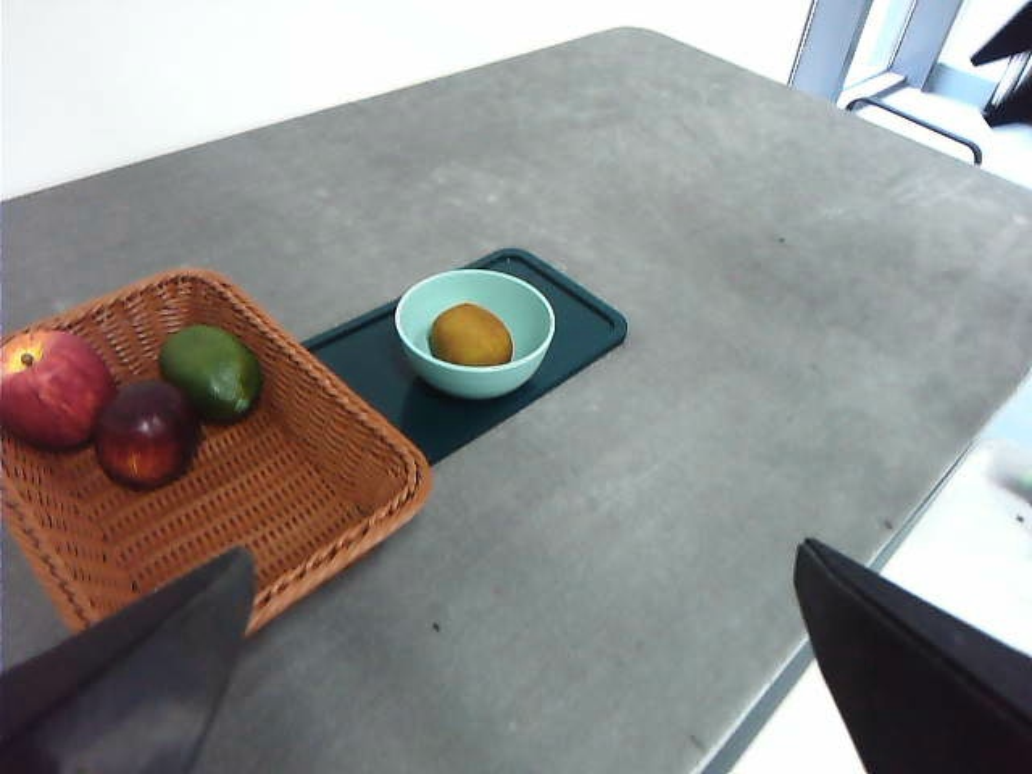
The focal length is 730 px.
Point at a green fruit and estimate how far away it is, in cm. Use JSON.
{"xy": [212, 368], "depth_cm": 48.9}
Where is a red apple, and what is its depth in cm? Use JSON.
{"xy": [52, 389], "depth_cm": 45.1}
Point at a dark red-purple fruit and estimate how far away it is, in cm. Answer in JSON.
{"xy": [147, 432], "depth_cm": 44.6}
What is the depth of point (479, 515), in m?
0.494
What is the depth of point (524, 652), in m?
0.428
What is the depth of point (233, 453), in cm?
50.3
